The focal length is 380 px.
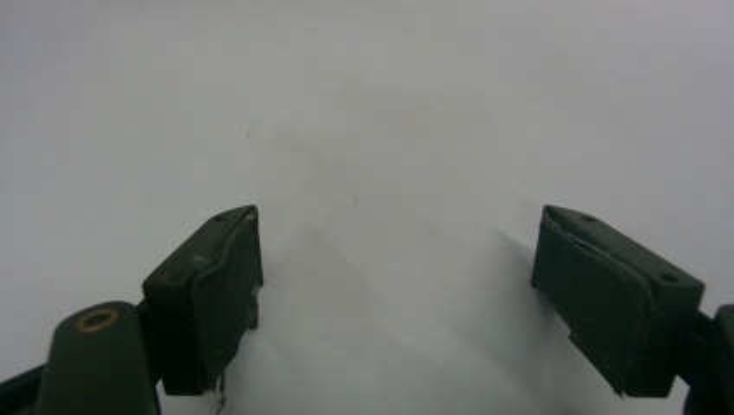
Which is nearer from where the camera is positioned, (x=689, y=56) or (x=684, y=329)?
(x=684, y=329)

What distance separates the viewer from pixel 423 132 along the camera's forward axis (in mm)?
139

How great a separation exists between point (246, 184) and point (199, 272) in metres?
0.067

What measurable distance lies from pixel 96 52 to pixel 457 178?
15.6 centimetres

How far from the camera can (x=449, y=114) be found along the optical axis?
5.65 inches

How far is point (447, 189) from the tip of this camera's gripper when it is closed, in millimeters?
28

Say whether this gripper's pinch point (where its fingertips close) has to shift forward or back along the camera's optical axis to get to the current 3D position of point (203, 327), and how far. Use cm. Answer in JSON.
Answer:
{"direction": "back", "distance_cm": 4.8}

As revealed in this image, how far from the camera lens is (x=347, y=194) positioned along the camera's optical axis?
0.415ft

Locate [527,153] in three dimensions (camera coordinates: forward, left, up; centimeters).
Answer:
(13.6, -5.8, 2.0)

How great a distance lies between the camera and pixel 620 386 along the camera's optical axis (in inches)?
2.61

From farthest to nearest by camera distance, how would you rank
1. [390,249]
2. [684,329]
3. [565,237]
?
[390,249], [565,237], [684,329]

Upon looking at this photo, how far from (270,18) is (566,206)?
0.476ft

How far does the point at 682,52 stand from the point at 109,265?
0.237 m

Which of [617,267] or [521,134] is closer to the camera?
[617,267]

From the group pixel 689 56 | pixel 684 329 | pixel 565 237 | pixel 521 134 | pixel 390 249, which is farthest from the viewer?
pixel 689 56

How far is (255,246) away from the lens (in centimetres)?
9.1

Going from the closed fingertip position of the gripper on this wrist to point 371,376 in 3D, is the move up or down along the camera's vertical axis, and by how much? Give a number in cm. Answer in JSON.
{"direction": "down", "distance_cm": 3.9}

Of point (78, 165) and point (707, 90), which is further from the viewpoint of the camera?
point (707, 90)

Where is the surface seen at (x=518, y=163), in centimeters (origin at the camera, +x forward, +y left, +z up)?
(13.4, -5.4, 1.6)

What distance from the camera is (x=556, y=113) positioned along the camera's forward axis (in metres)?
0.145

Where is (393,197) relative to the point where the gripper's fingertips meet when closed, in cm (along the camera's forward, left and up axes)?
(1.4, 0.0, 1.0)

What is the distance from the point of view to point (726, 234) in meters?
0.123

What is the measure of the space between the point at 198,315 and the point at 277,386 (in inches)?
1.86

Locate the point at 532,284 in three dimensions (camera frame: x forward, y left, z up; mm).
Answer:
(113, -50, -23)

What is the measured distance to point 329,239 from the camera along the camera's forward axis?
0.391 feet

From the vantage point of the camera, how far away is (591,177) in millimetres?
132

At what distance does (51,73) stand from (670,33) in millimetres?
265
